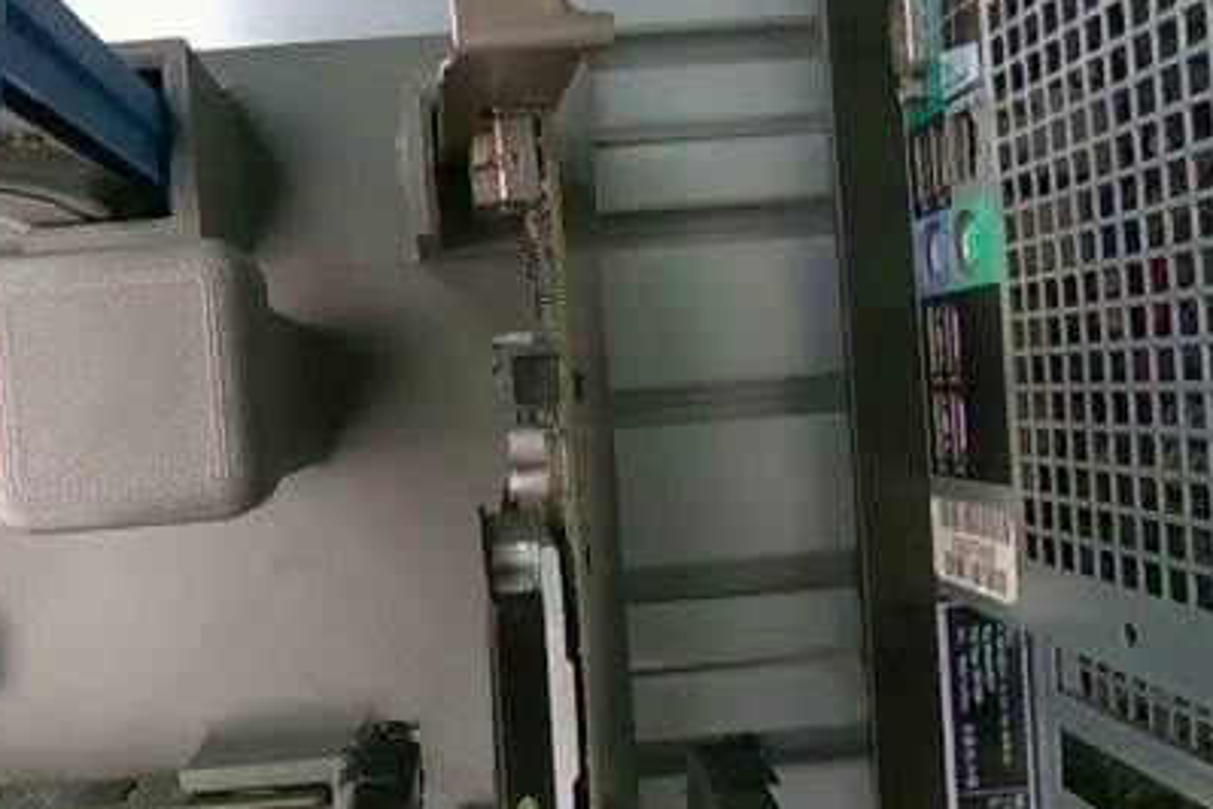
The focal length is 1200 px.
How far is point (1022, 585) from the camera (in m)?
0.212
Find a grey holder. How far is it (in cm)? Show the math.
Pixel: (144, 375)
Edge pixels: (137, 247), (157, 523)
Apparent size = √((157 − 137)² + (523 − 247)²) = 277 px
Actual size ≈ 2.8 cm
Depth = focal length × actual size ÷ apparent size = 1200 × 2.8 ÷ 277 = 12.1 cm
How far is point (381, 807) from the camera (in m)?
0.127
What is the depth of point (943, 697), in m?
0.253
